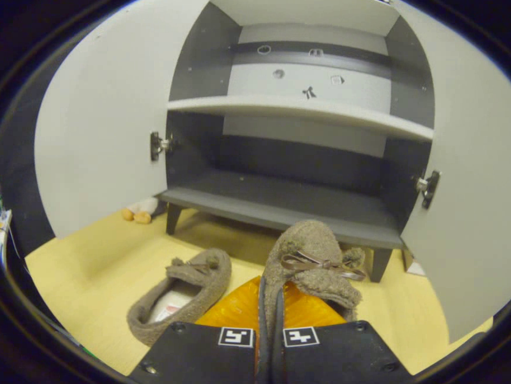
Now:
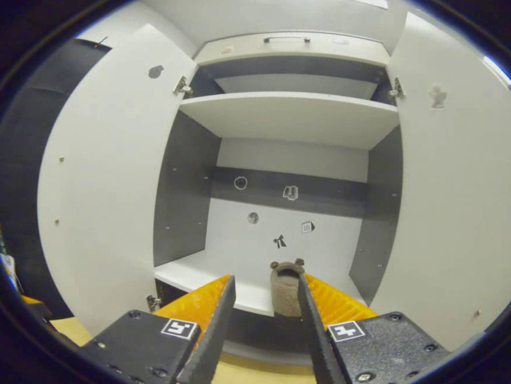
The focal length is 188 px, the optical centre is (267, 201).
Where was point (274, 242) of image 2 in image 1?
[303, 93]
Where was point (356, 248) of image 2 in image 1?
[388, 107]
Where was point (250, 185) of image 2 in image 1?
[274, 50]
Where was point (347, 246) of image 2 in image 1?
[379, 103]
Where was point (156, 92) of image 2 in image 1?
out of view
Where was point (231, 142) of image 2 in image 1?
[252, 27]
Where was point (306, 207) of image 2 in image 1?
[333, 64]
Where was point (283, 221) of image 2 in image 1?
[310, 75]
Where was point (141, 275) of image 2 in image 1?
[155, 102]
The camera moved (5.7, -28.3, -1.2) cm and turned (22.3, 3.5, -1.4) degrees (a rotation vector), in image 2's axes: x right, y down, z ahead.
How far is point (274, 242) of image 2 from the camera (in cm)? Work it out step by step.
Match in image 1: (303, 93)
Lens distortion: too large to triangulate
Depth ~ 56.4 cm
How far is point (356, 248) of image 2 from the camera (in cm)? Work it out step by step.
Match in image 1: (388, 107)
Lens distortion: too large to triangulate
Depth ~ 50.6 cm
